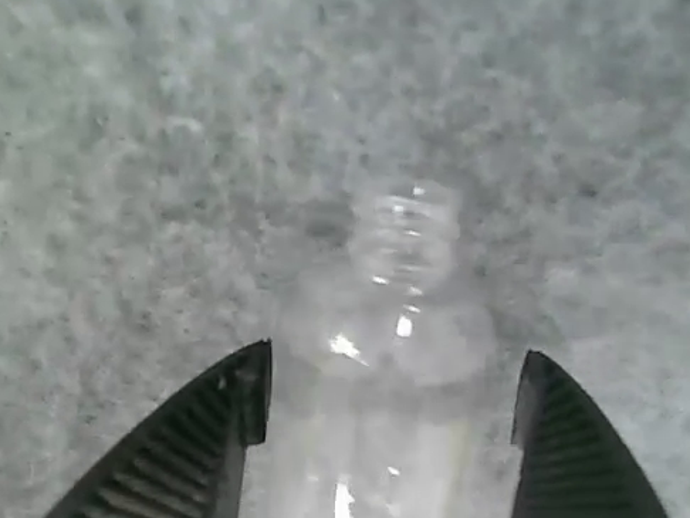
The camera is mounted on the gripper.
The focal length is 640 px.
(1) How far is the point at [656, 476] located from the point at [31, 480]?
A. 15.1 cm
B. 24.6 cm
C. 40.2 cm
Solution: A
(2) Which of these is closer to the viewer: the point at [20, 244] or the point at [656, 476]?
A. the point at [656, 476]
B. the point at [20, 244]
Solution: B
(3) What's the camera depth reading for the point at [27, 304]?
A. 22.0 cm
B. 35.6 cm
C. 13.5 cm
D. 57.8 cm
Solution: C
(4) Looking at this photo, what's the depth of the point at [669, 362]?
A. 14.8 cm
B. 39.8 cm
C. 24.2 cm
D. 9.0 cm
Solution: A
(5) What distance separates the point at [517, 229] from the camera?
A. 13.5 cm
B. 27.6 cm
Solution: A
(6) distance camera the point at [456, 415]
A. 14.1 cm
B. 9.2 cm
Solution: A
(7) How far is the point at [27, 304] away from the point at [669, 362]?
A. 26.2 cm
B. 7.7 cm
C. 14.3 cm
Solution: C
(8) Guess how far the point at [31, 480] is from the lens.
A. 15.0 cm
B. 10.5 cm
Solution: A
